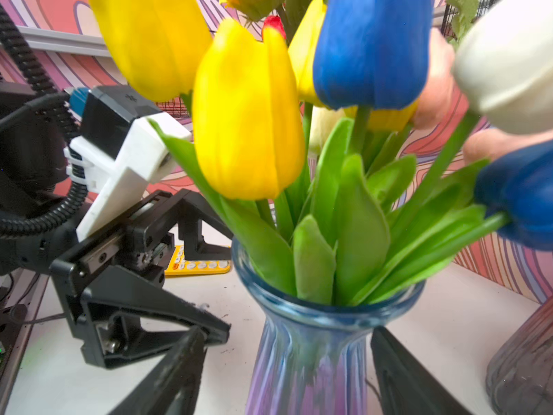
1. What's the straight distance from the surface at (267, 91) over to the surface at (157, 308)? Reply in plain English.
Just about 15.0 centimetres.
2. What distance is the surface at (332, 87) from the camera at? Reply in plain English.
Roughly 6.6 centimetres from the viewpoint.
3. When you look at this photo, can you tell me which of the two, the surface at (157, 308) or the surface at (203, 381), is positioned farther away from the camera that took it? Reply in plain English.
Probably the surface at (203, 381).
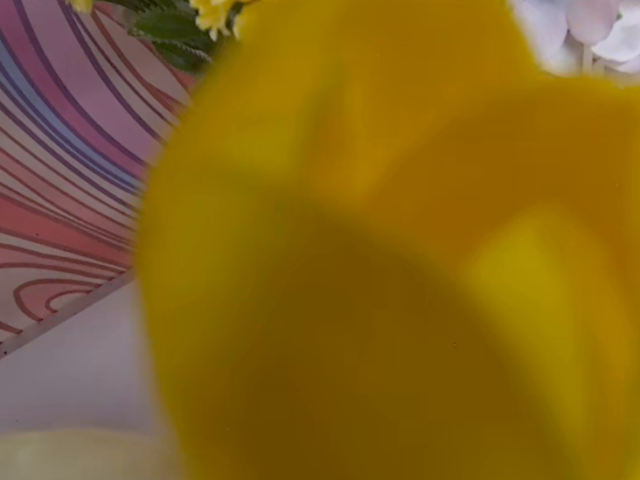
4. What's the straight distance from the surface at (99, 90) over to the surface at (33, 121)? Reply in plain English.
Just about 5.3 centimetres.
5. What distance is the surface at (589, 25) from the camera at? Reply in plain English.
Roughly 18.9 centimetres from the viewpoint.
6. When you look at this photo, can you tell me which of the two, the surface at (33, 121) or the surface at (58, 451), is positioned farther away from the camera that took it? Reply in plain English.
Probably the surface at (33, 121).
